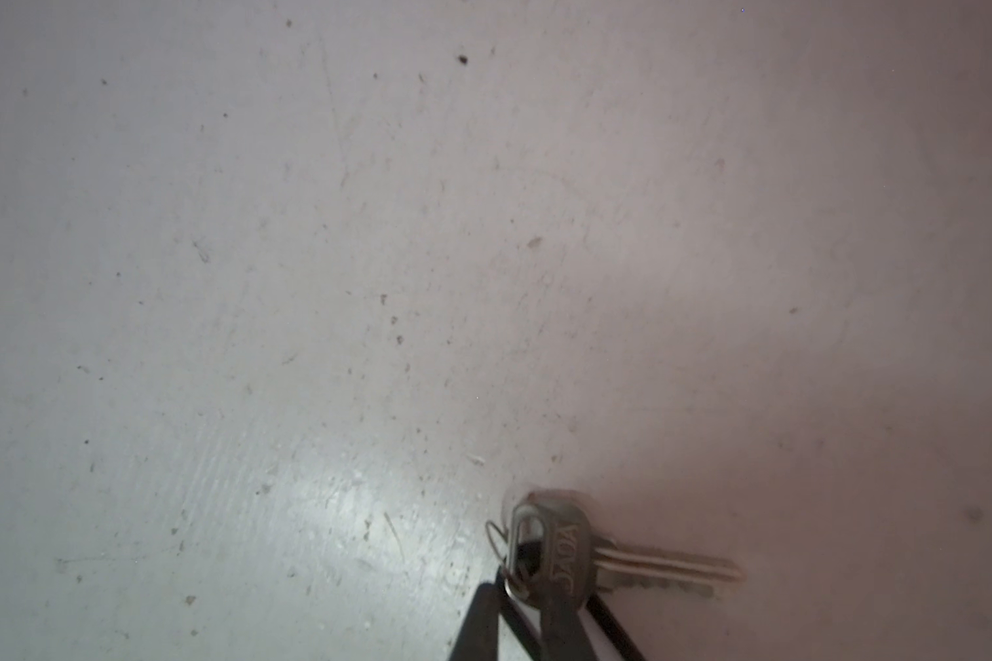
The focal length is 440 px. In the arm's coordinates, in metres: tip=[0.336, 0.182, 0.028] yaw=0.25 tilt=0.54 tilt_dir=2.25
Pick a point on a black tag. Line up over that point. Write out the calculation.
Black tag: pixel (621, 652)
Spot straight below the gripper: (519, 584)
Gap right in the image ≈ 0.024 m
Gap up in the image ≈ -0.015 m
Image right, in the arm's axes = (cos(yaw), sin(yaw)) = (cos(0.25), sin(0.25)) = (0.969, 0.247)
Image up, in the arm's axes = (-sin(yaw), cos(yaw)) = (-0.247, 0.969)
Move = gap right · image right + gap up · image up = 0.024 · (0.969, 0.247) + (-0.015) · (-0.247, 0.969) = (0.027, -0.009) m
Goal = tip + move = (0.336, 0.182) + (0.027, -0.009) = (0.363, 0.173) m
Length of the move = √(0.027² + (-0.009)²) = 0.028 m
Lined up before the move (within 0.02 m)? 0.028 ≥ 0.02, so no
